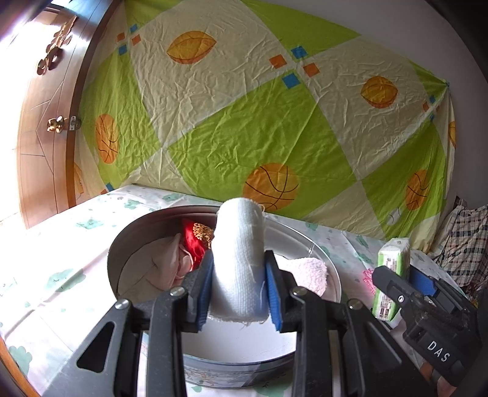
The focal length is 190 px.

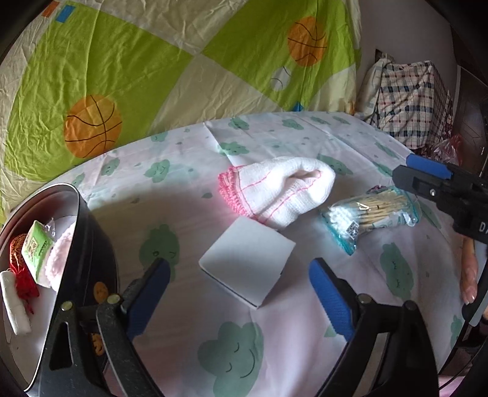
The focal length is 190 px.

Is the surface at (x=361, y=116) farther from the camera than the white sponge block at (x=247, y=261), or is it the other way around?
surface at (x=361, y=116)

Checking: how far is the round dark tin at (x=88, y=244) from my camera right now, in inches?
4.5

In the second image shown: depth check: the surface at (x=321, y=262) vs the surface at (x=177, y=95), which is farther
surface at (x=177, y=95)

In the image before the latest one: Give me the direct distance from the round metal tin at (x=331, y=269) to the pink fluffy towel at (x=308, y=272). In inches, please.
1.3

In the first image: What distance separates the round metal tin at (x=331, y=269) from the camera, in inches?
8.0

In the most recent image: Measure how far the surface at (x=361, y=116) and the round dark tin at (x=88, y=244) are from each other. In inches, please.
29.9

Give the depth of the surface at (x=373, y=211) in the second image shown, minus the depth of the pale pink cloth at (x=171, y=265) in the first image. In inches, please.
-2.9

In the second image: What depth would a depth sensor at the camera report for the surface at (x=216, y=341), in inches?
4.3

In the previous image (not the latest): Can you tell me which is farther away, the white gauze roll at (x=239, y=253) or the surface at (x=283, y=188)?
surface at (x=283, y=188)

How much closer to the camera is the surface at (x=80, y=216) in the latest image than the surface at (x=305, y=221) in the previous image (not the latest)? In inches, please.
16.4

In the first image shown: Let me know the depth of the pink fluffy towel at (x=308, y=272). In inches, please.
8.0

